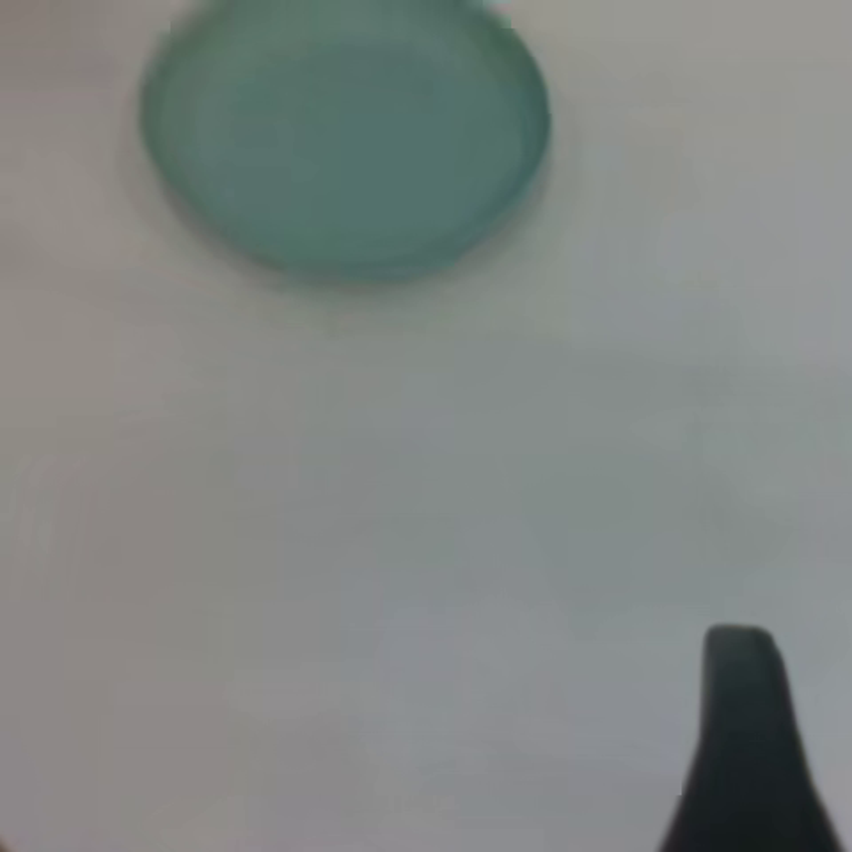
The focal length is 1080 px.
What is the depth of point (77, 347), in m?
0.491
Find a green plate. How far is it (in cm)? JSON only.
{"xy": [348, 139], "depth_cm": 55.8}
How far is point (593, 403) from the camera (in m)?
0.504
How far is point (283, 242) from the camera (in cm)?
52.3
